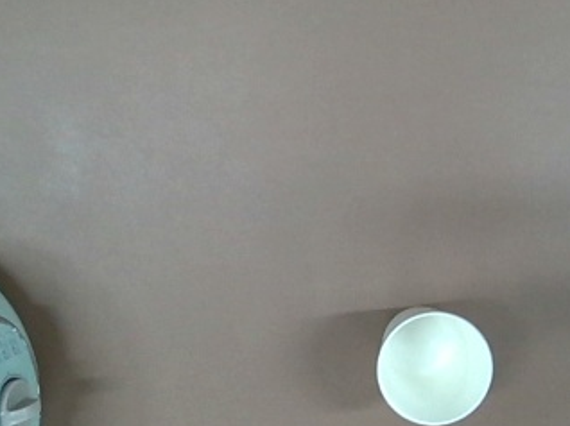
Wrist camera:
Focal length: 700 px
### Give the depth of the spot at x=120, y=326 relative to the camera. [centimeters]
54.6

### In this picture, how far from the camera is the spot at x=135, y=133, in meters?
0.540

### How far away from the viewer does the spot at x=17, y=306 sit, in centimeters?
54.9

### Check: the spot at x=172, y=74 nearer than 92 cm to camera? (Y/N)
Y

